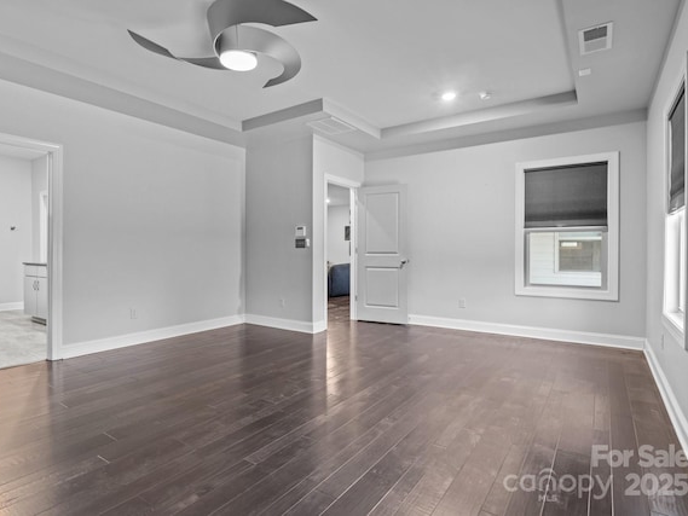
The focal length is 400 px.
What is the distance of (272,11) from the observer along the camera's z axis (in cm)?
284

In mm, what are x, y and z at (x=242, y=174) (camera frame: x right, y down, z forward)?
(-1571, -1288, 6155)

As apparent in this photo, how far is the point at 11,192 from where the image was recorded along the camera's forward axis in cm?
711

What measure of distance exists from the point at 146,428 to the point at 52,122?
3365 millimetres

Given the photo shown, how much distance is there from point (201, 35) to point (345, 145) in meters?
3.09

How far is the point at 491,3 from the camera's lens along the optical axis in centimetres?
284

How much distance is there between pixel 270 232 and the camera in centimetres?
592

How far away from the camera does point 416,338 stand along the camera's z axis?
511 centimetres

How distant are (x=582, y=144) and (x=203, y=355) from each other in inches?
198

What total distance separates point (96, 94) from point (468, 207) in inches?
185

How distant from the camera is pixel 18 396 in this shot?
302cm

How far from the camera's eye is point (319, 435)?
2.46m

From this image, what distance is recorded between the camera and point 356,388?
3.29 meters

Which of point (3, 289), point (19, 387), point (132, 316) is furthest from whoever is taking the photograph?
point (3, 289)

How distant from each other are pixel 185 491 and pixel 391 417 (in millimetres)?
1379

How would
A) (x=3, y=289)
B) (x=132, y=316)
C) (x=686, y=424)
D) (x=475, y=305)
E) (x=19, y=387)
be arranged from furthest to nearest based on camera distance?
(x=3, y=289)
(x=475, y=305)
(x=132, y=316)
(x=19, y=387)
(x=686, y=424)

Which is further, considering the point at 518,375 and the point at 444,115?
the point at 444,115

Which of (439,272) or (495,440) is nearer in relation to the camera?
(495,440)

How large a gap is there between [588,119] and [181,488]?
5.47m

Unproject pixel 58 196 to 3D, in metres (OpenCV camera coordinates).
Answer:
(-2.94, -0.64, 4.05)

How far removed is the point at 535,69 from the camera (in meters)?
3.90

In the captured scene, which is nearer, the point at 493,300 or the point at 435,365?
the point at 435,365

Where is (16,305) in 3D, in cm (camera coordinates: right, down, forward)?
(-605, 87, 721)
